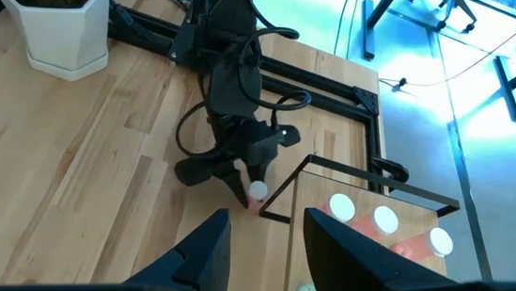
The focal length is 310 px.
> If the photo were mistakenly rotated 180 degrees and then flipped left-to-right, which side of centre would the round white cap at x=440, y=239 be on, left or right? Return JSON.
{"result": "right"}
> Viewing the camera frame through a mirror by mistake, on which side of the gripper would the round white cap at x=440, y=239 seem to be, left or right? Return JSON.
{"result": "left"}
